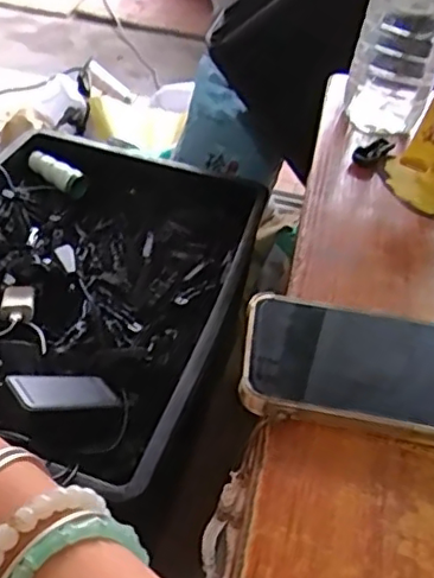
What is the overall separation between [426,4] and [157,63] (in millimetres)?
1697

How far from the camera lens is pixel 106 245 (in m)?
0.986

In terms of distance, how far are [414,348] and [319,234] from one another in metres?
0.128

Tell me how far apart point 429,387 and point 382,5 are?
33.6cm

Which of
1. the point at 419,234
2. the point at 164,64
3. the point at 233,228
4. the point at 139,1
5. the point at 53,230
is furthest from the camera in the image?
the point at 139,1

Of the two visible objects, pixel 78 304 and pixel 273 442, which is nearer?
pixel 273 442

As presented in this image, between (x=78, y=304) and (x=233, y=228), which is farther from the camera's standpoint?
(x=233, y=228)

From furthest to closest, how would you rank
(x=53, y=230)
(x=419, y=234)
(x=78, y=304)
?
1. (x=53, y=230)
2. (x=78, y=304)
3. (x=419, y=234)

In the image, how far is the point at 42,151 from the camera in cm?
108.0

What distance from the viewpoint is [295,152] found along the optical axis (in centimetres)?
101.0

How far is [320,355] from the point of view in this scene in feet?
1.164

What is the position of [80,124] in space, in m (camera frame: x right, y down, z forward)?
(-0.268, -0.323, 1.311)

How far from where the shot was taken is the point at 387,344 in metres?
0.367

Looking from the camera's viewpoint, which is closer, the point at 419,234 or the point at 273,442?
the point at 273,442

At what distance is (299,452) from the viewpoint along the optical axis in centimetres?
32.5

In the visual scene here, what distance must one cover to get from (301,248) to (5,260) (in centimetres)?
56.8

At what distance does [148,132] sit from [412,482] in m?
1.166

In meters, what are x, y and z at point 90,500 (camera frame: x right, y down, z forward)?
(-0.044, 0.073, 0.234)

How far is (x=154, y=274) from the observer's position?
3.109 ft

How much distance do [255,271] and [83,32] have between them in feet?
4.708

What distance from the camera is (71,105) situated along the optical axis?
1.294 metres

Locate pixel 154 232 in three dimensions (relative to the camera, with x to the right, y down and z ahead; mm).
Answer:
(-97, -89, 1052)

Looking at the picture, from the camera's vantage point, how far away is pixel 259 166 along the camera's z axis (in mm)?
1142
